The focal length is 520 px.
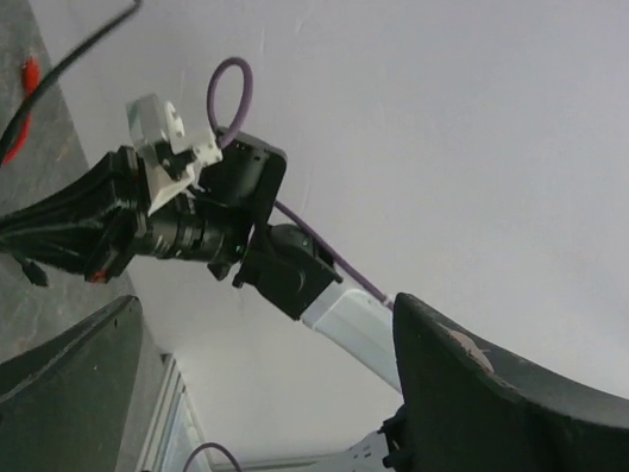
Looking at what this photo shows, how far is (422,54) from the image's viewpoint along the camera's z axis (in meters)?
0.612

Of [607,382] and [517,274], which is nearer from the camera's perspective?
[517,274]

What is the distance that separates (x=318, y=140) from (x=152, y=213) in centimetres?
31.7

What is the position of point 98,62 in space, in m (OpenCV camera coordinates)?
(-0.261, -0.209, 0.596)

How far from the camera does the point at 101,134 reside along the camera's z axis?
639mm

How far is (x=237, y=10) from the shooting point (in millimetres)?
578

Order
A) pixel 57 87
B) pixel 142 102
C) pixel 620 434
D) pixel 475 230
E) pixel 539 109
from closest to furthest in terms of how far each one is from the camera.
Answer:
pixel 620 434
pixel 142 102
pixel 57 87
pixel 539 109
pixel 475 230

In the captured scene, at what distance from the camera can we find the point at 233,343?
0.825m

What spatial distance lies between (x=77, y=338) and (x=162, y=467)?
27.87 inches

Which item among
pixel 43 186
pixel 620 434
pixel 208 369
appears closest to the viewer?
pixel 620 434

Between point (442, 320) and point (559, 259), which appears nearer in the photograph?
point (442, 320)

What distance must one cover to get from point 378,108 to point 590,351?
539 mm

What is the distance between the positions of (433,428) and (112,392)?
0.235ft

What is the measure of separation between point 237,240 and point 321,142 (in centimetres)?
25.8

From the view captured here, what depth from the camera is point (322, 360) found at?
0.842 meters

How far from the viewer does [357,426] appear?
91.4 cm

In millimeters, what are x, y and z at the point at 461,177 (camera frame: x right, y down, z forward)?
(192, -77, 695)

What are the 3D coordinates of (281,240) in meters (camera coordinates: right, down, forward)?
(-0.030, 0.004, 0.442)

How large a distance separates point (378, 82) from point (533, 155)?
0.738 ft

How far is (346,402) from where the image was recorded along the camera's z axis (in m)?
0.885

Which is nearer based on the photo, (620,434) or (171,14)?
(620,434)

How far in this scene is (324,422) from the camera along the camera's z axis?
91.0 centimetres

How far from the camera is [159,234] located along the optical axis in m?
0.400
